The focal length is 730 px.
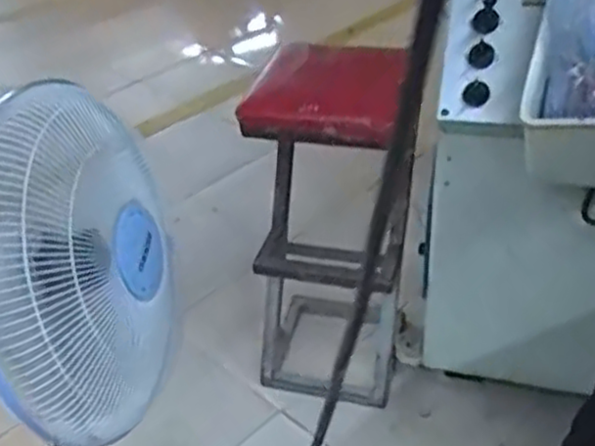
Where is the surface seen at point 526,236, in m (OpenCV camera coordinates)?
(0.381, 0.022, 1.237)

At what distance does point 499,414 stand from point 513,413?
1.07 inches

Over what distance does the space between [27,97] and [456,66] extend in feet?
2.18

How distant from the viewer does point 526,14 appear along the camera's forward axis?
1.15 metres

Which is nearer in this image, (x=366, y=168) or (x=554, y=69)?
(x=554, y=69)

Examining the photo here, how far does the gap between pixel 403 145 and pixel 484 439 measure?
613 mm

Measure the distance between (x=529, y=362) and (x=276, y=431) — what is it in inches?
21.22

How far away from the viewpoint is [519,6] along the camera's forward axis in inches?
45.11

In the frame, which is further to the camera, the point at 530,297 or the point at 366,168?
the point at 366,168

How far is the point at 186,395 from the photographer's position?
1.55 metres

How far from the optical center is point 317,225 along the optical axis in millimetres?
2089

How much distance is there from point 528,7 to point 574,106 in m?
0.23

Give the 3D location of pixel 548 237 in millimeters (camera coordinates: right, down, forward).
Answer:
(410, 23, 1218)

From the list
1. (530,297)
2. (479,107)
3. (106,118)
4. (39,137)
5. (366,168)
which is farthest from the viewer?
(366,168)

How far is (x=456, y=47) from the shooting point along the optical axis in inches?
46.18

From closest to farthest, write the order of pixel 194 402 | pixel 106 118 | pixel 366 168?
pixel 106 118 → pixel 194 402 → pixel 366 168

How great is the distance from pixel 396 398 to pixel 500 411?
0.21 meters

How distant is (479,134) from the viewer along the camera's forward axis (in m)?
1.17

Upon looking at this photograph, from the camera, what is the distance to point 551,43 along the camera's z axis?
0.96m

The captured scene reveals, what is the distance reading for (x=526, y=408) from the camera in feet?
5.02

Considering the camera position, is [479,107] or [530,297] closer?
[479,107]

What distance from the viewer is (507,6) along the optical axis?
1.15 meters

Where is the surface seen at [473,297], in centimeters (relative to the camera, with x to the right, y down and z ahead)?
(32.6, 13.9, 137.8)
